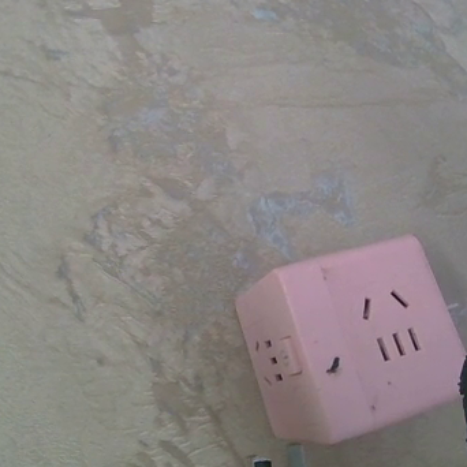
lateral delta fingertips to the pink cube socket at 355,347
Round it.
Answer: right: 0.05m
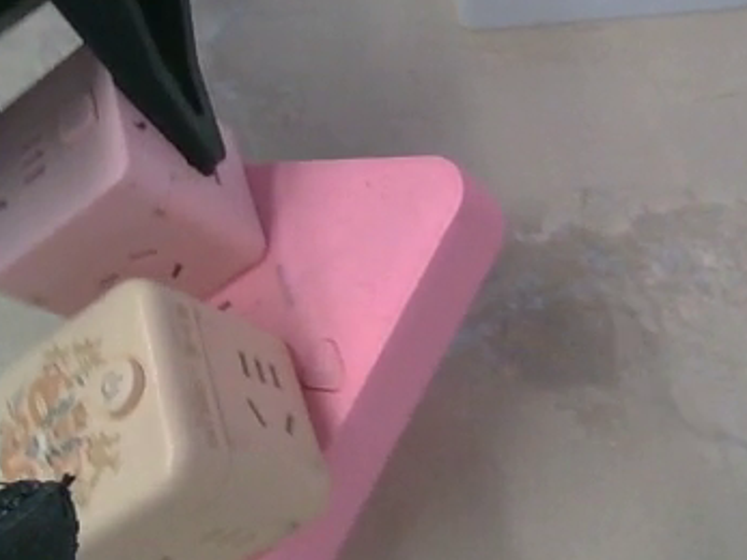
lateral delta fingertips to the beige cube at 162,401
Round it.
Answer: left: 0.06m
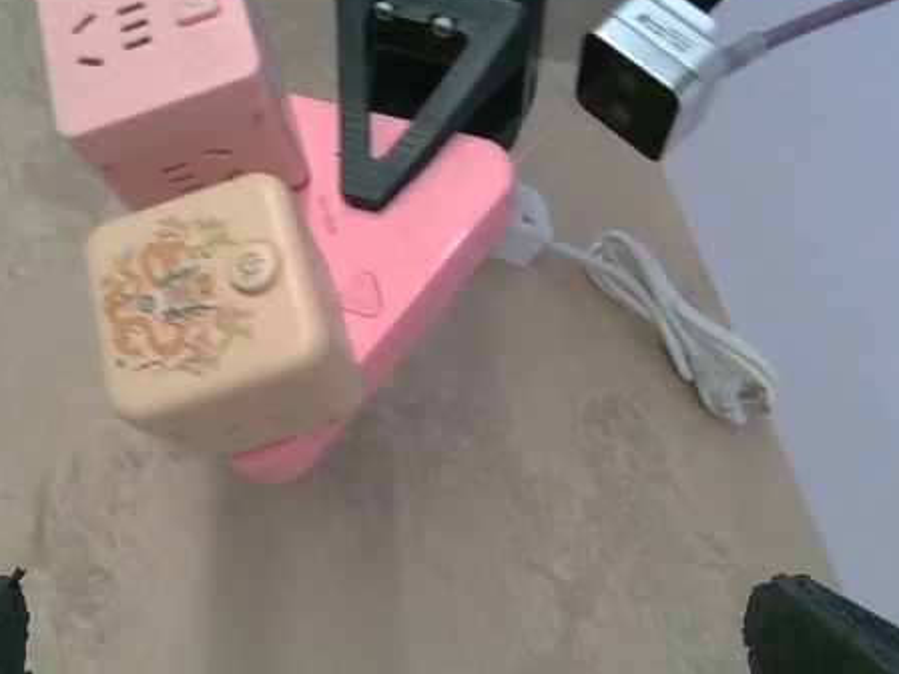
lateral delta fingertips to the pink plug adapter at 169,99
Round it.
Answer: left: 0.06m
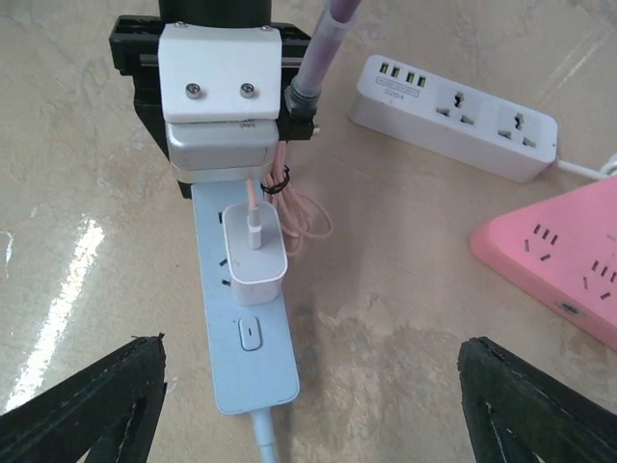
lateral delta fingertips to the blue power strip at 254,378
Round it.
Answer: left: 0.03m
